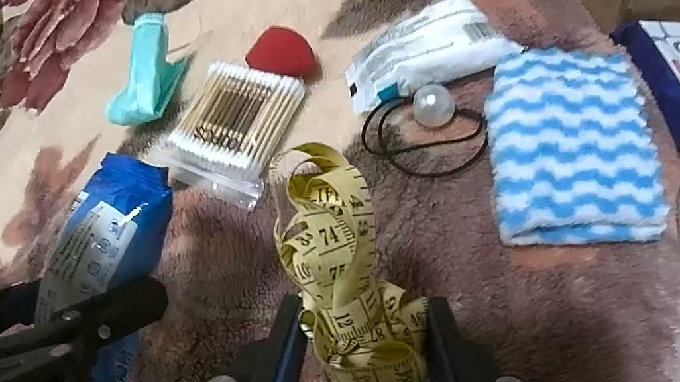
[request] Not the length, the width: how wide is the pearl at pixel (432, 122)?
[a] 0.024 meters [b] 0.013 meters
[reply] [a] 0.024 meters
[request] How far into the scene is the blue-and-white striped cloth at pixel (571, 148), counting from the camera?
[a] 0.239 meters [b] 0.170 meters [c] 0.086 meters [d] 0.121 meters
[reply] [b] 0.170 meters
